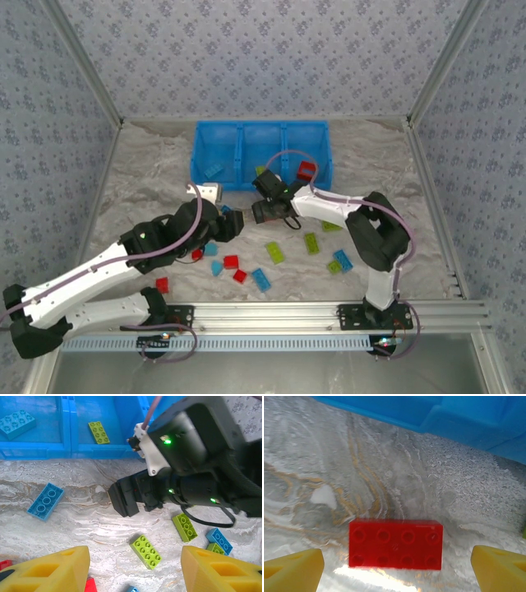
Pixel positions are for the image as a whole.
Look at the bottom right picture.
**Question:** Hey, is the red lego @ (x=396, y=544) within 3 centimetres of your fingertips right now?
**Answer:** Yes

